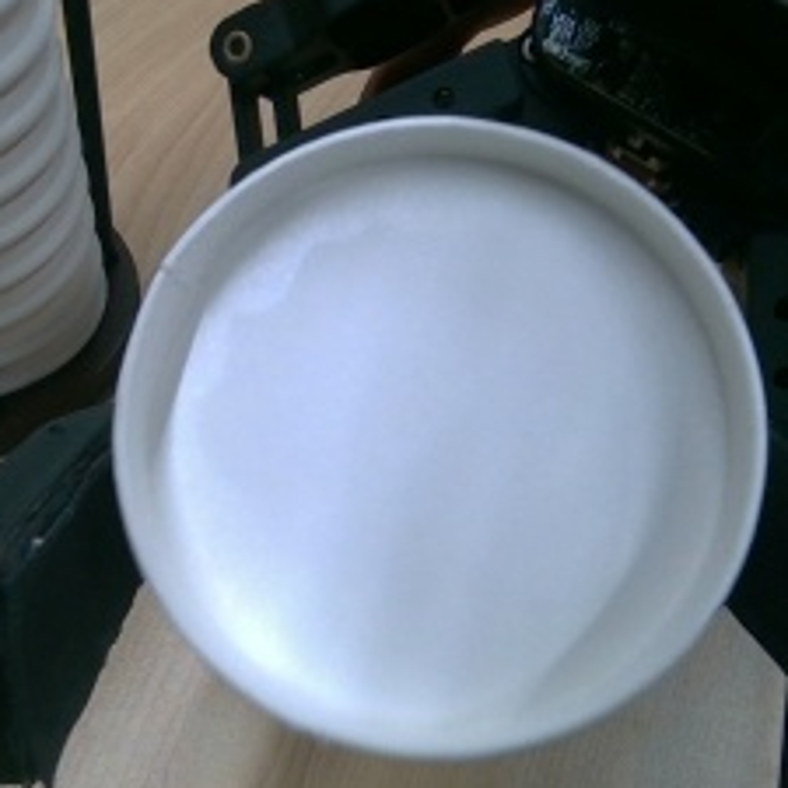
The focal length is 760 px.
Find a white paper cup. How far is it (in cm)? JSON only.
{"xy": [439, 429], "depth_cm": 7.2}
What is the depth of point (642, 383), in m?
0.071
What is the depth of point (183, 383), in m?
0.075
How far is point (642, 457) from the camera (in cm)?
7.1
